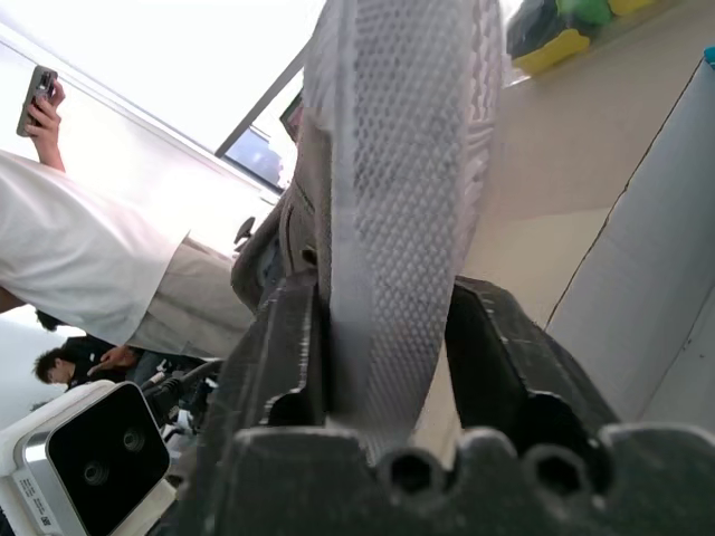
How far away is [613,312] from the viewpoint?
200mm

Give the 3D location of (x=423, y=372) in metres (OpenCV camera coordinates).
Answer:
(0.013, 0.018, 0.078)

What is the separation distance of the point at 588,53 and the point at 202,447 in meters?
0.47

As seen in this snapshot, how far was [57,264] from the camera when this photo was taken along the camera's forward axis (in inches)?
36.85

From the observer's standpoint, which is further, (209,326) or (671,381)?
(209,326)

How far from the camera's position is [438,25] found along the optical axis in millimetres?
64

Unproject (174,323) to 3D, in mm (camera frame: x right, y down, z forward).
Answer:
(-405, 127, 1003)

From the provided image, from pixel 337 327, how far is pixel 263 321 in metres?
0.01

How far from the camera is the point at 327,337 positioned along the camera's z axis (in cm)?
7.7

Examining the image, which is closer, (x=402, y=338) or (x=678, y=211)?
(x=402, y=338)

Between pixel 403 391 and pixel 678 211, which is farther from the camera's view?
pixel 678 211

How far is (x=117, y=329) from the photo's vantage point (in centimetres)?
100.7

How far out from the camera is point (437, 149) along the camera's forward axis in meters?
0.07

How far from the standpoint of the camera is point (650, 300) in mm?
207

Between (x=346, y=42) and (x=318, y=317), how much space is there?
0.04m

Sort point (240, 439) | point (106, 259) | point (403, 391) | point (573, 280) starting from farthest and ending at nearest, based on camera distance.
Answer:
point (106, 259) > point (573, 280) > point (403, 391) > point (240, 439)

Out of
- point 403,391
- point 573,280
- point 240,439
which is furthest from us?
point 573,280

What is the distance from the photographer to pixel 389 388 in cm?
7.8

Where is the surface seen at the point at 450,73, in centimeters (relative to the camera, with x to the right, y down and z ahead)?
(1.5, -2.9, 6.5)

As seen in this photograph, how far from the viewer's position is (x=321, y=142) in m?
0.07

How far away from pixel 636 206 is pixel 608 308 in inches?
1.88

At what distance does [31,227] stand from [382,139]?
109.4cm
